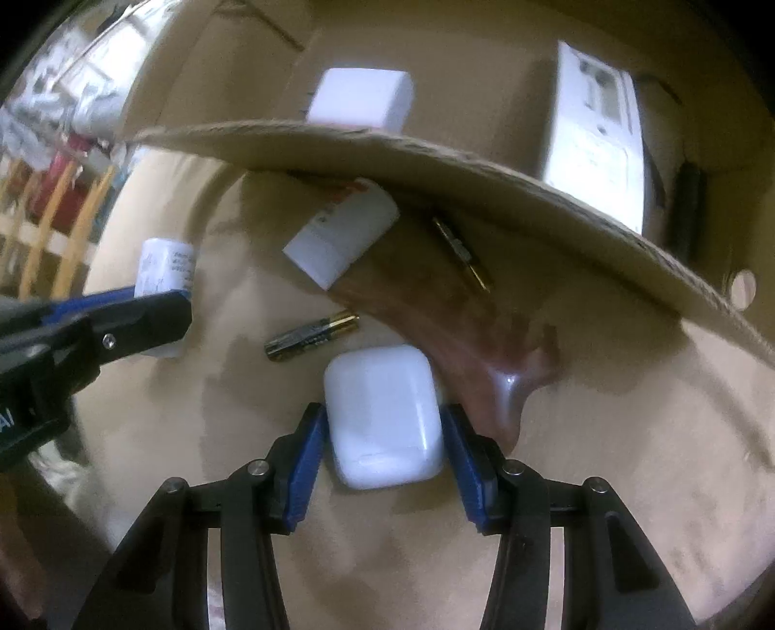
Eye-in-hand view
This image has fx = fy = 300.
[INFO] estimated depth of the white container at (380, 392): 10.4 centimeters
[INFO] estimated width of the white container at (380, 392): 3.9 centimeters
